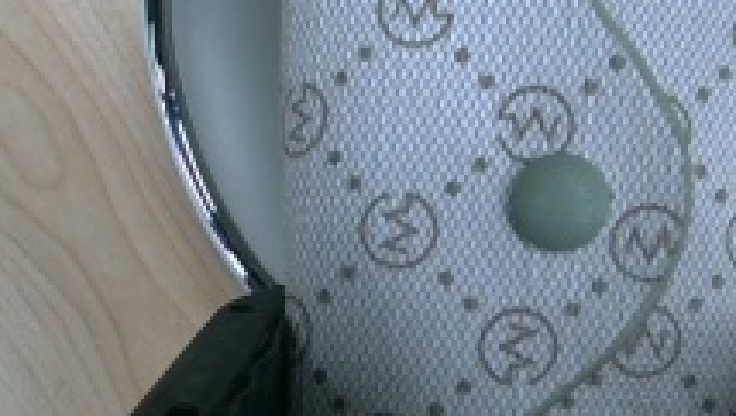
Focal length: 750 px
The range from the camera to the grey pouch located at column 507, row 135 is 78 millimetres.
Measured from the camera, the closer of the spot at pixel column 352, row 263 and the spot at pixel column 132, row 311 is the spot at pixel column 352, row 263.
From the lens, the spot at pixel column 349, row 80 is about 80 millimetres away.
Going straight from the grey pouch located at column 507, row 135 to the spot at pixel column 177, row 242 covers 126 millimetres.
